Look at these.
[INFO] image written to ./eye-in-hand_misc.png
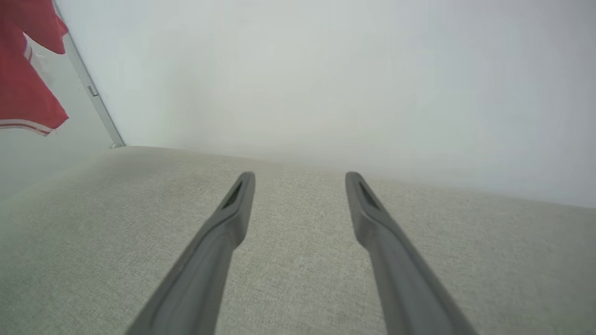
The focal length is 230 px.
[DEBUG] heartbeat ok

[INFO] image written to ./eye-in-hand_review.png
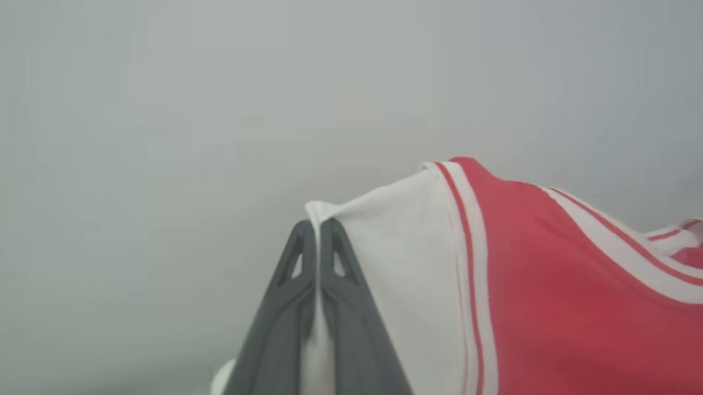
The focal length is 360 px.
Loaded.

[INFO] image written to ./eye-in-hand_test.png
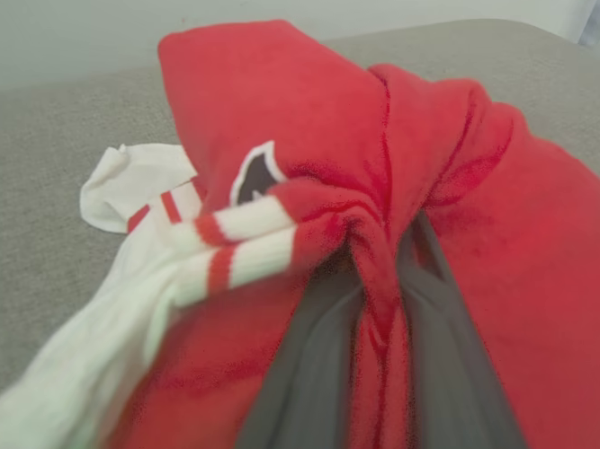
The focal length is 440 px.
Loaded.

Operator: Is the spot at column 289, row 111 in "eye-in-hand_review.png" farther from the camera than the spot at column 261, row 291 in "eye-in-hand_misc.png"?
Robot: Yes
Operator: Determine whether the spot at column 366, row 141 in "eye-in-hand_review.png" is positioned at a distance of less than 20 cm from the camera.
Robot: No
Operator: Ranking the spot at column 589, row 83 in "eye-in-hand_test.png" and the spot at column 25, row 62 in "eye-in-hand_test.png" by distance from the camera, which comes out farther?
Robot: The spot at column 25, row 62 in "eye-in-hand_test.png"
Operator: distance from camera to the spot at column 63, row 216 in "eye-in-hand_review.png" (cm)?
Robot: 38 cm
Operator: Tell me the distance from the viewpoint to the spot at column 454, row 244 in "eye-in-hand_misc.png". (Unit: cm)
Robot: 25 cm
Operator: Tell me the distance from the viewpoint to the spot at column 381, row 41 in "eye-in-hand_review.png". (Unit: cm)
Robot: 36 cm
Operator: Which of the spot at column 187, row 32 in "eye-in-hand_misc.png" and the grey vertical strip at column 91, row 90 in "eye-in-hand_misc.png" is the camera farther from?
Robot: The grey vertical strip at column 91, row 90 in "eye-in-hand_misc.png"
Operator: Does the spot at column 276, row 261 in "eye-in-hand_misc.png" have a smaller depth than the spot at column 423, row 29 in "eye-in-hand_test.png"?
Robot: Yes
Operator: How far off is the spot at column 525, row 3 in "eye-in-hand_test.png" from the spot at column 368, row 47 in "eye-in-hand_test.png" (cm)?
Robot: 56 cm
